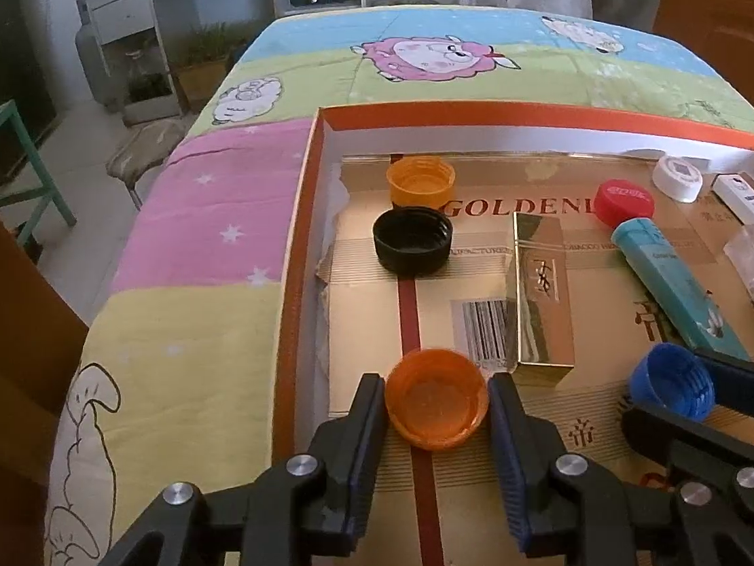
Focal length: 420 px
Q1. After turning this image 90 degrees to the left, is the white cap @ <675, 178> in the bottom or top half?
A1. top

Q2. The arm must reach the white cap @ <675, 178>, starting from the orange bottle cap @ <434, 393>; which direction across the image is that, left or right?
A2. right

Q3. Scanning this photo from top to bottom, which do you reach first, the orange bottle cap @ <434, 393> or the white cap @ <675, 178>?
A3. the white cap

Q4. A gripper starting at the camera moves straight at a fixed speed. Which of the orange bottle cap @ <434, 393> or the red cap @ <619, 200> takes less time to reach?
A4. the orange bottle cap

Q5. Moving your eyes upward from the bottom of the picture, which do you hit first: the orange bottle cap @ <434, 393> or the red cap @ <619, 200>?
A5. the orange bottle cap

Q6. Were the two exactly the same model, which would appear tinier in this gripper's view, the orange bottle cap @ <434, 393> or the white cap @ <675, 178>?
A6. the white cap

